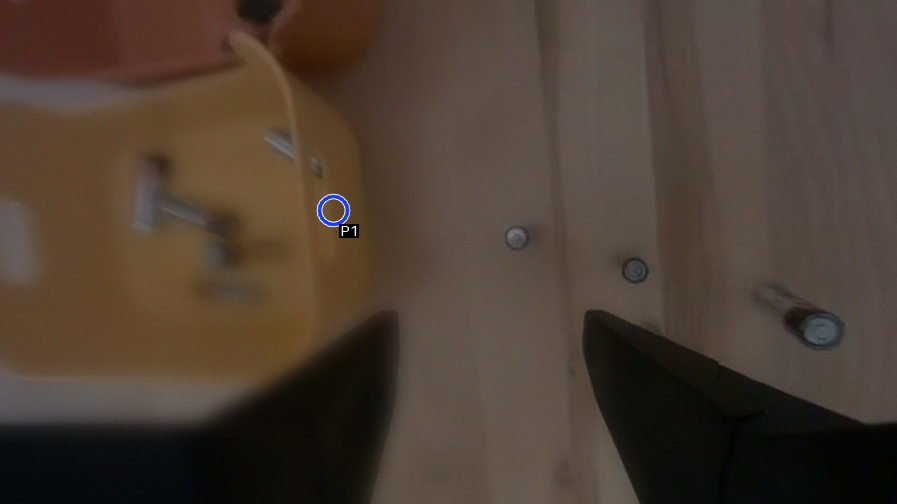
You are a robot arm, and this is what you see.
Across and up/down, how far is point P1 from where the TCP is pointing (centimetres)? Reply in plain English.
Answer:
The lateral and vertical move bringing the gripper in line with point P1 is 6.6 cm to the left and 0.4 cm up.
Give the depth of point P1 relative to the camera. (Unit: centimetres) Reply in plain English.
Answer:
From where the picture was taken, point P1 is about 21.2 cm away.
